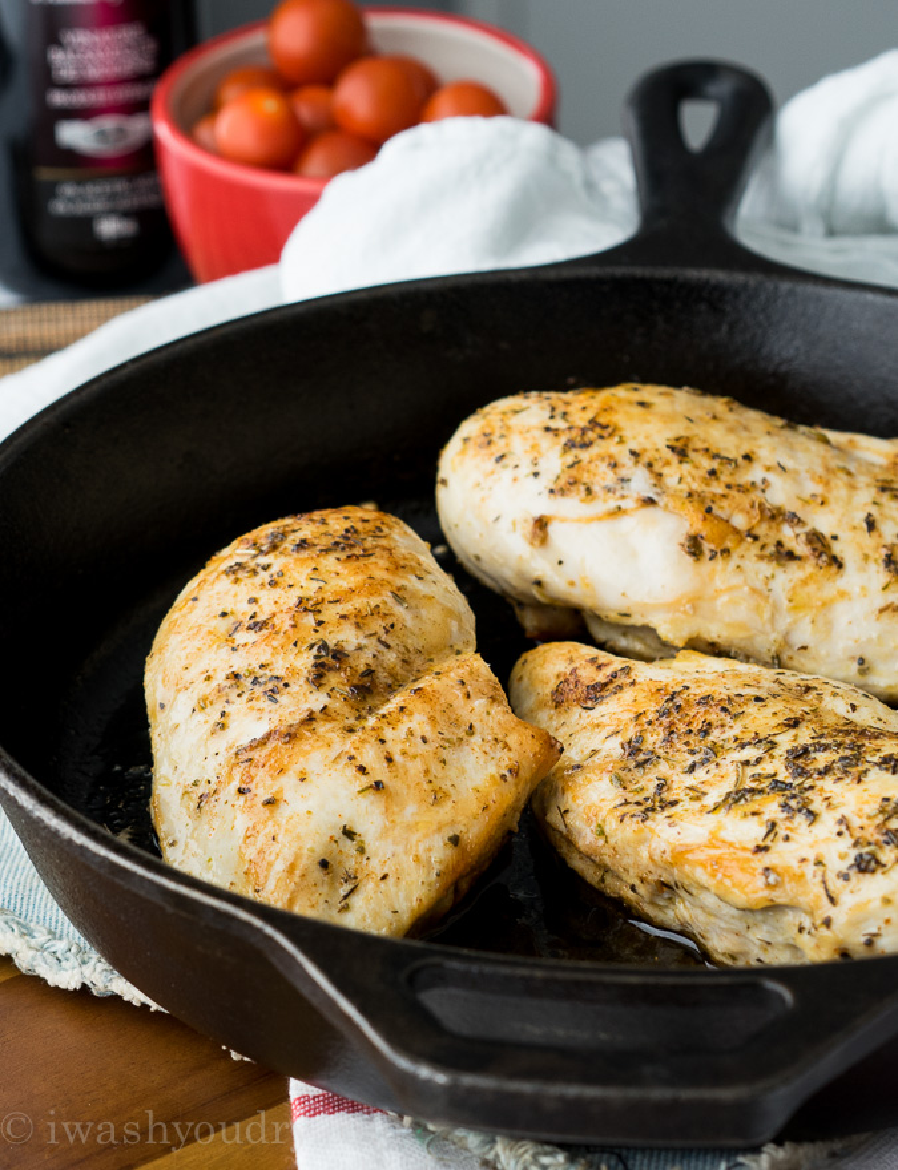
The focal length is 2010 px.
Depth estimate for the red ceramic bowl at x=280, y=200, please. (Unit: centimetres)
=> ~71 centimetres
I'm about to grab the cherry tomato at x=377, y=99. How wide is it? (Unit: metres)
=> ~0.03 metres
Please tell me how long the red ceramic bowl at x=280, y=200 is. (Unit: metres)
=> ~0.14 metres
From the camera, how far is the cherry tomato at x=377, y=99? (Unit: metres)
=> ~0.74 metres
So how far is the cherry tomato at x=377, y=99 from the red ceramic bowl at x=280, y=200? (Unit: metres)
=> ~0.06 metres
